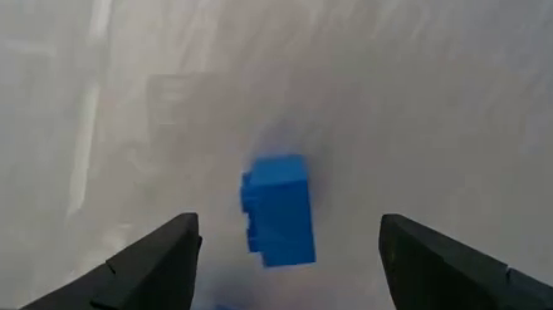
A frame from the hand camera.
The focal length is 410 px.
sensor-to-loose blue block @ (277, 210) distance: 14 cm
depth order point (164, 290) vs point (263, 8) - farther: point (263, 8)
point (505, 59) depth (from camera): 16 cm
point (253, 242) camera depth: 14 cm
point (184, 11) camera range: 15 cm
